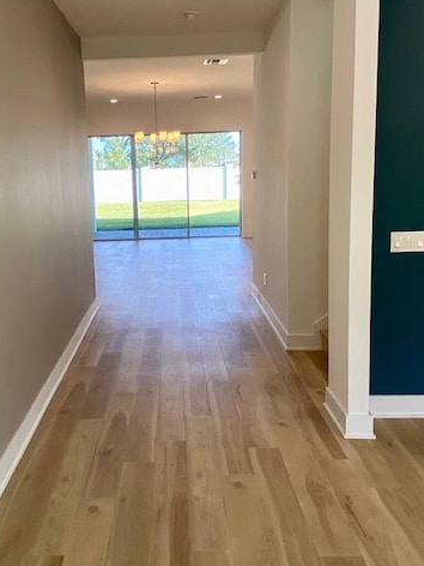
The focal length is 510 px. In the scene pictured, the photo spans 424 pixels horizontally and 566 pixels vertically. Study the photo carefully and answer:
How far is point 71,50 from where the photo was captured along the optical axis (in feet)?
14.2

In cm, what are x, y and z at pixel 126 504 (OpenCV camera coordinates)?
(-40, 99, 235)

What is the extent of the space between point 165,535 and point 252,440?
0.88 meters

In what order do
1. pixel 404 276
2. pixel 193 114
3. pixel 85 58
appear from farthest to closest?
pixel 193 114, pixel 85 58, pixel 404 276

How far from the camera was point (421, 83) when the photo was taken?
113 inches

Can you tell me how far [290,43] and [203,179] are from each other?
7.34 meters

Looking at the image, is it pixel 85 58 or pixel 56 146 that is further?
pixel 85 58

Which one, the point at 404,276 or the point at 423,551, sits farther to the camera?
the point at 404,276

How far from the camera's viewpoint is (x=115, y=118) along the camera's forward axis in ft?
33.4

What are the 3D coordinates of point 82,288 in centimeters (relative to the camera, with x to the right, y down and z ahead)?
(-125, 4, 477)

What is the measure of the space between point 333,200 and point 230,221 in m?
8.92

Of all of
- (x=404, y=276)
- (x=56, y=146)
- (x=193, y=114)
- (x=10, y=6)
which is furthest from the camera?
(x=193, y=114)

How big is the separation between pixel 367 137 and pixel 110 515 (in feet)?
7.12

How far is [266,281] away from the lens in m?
5.37

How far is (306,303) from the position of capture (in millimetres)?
4379

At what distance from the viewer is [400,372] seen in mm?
3179

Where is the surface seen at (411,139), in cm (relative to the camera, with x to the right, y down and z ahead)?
(107, -79, 291)

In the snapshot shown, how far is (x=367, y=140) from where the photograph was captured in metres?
2.66

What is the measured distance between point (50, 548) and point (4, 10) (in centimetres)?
254

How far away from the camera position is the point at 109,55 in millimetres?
4834

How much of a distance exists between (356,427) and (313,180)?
6.78ft

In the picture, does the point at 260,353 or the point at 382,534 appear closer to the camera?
the point at 382,534

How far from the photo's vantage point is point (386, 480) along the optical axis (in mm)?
2599
